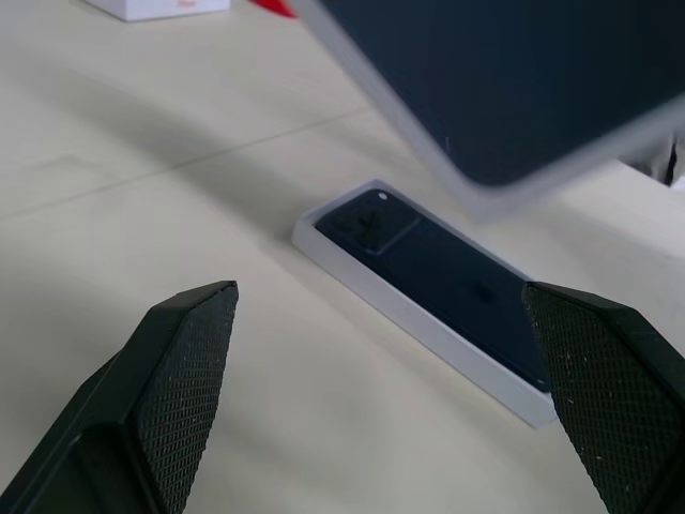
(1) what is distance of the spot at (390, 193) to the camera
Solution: Its depth is about 30 cm.
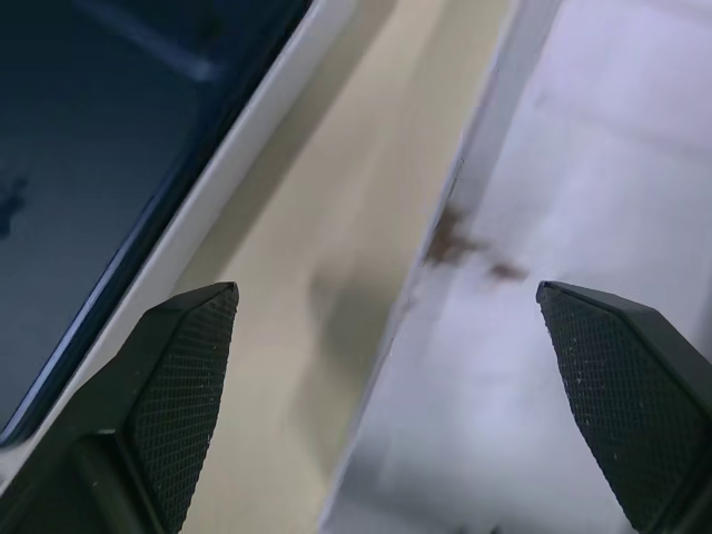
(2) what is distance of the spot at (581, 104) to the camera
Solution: Its depth is about 14 cm.
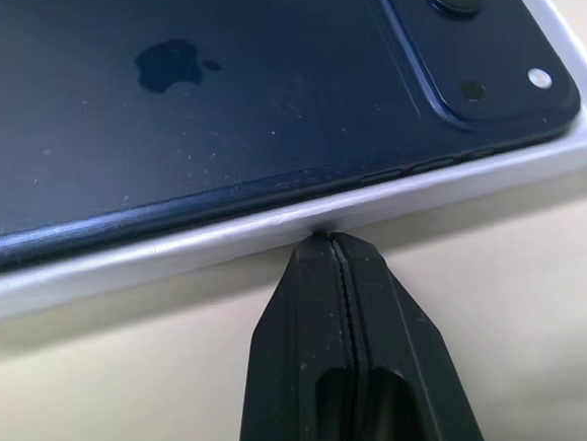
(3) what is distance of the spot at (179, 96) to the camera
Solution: Its depth is about 9 cm.
